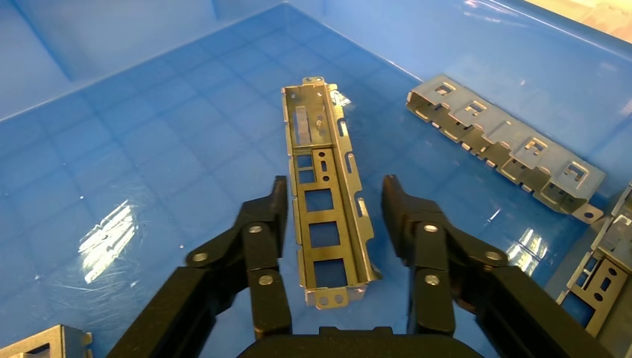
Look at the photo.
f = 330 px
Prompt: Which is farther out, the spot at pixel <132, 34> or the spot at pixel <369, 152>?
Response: The spot at pixel <132, 34> is the more distant one.

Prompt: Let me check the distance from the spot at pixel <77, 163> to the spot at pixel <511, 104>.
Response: Straight line: 27.0 centimetres.

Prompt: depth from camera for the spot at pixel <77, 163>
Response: About 19.6 centimetres.

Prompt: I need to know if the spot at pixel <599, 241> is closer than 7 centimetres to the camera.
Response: No

